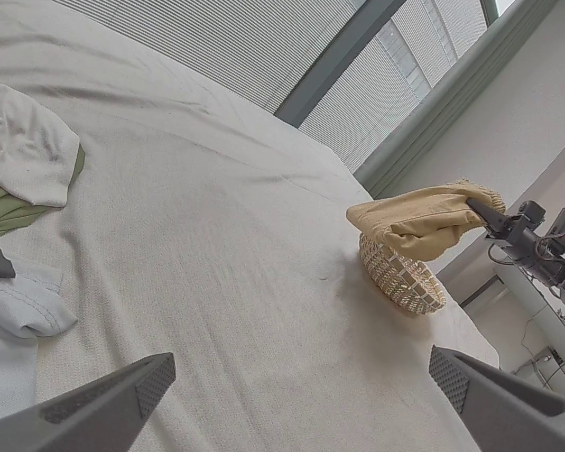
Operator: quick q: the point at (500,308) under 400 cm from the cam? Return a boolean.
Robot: True
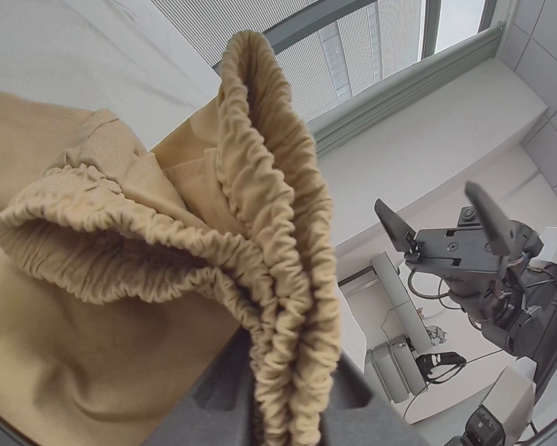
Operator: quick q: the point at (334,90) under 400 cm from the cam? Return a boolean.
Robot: True
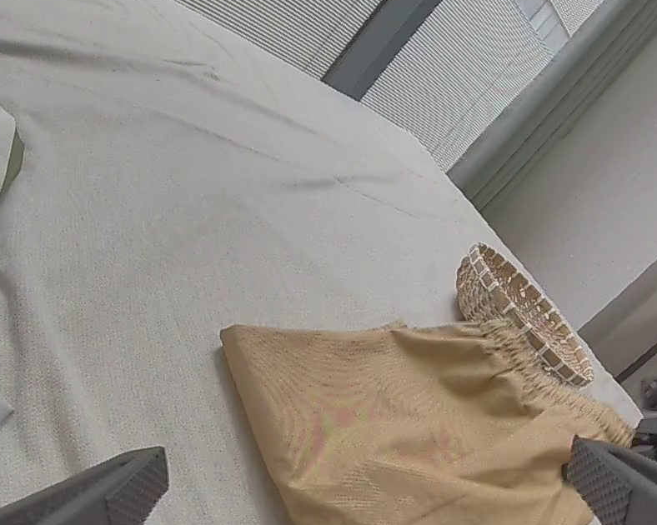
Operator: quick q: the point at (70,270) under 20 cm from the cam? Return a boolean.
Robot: False
